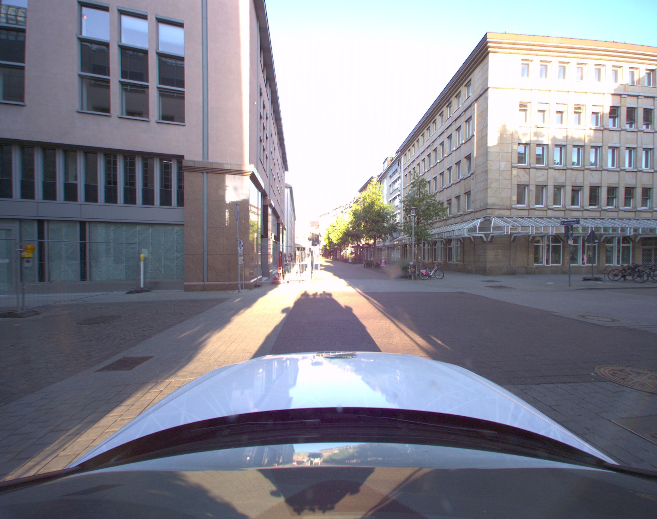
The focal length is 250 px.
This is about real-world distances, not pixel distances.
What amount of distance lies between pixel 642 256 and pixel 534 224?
43.2 ft

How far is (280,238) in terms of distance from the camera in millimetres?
27945

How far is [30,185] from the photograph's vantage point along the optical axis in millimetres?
9501

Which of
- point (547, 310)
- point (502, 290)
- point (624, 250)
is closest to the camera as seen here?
point (547, 310)

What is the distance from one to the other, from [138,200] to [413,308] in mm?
11539

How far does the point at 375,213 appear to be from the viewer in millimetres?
30551

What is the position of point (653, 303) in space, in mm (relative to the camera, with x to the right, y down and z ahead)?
(10365, 1467, 7949)

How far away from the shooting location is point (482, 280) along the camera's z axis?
15412 millimetres

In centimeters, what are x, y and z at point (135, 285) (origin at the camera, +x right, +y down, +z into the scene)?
(-795, 110, 988)

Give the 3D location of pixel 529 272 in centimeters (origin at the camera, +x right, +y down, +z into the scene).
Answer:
(1464, 106, 1828)

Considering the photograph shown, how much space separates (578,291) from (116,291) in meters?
19.0

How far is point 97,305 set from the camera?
303 inches

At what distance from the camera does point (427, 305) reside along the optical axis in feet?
25.7

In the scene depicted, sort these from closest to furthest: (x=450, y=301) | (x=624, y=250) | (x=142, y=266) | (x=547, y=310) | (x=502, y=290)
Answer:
(x=547, y=310) → (x=450, y=301) → (x=142, y=266) → (x=502, y=290) → (x=624, y=250)

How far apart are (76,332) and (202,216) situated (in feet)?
20.4

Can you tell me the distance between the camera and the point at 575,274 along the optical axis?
17.7m

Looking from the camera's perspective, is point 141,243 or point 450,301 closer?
point 450,301

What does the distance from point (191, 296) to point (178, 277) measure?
230cm

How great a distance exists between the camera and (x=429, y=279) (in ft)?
55.9

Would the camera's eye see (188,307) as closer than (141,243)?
Yes

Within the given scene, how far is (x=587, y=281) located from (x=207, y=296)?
63.1 ft

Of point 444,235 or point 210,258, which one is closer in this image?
point 210,258

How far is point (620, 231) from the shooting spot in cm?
1715
